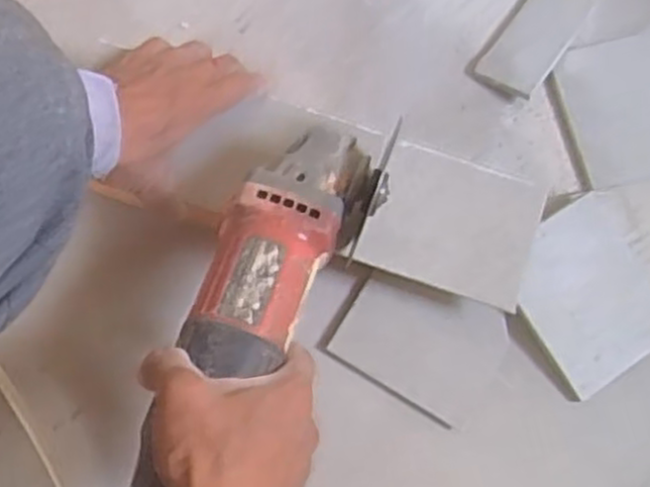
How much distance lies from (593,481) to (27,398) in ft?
1.32

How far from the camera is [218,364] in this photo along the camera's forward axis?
405 mm

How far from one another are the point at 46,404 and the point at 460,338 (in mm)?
302

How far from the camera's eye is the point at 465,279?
1.744 feet

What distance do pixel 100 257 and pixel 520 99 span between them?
35.0 cm

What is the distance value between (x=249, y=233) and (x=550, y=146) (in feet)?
0.95

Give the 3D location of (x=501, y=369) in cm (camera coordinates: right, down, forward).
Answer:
(12.9, 9.2, 56.2)

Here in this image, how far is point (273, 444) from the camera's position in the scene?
37.5 cm

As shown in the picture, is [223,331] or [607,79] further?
[607,79]

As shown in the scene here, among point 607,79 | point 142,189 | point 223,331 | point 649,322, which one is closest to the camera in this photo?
point 223,331

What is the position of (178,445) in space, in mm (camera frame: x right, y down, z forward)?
(-68, 95, 359)

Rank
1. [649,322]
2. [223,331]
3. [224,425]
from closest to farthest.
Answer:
[224,425], [223,331], [649,322]

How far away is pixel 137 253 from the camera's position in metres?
0.58

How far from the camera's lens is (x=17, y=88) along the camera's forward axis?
262 mm

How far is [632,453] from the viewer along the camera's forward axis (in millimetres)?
544

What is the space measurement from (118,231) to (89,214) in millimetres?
25

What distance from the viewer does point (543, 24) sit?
2.066 ft

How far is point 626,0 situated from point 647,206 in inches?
7.01

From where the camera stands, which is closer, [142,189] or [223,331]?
[223,331]

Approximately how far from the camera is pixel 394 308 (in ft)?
1.87

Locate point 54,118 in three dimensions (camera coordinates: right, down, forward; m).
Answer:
(-0.096, -0.045, 0.274)

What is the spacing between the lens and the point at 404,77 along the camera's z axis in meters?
0.63

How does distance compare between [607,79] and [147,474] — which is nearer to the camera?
[147,474]
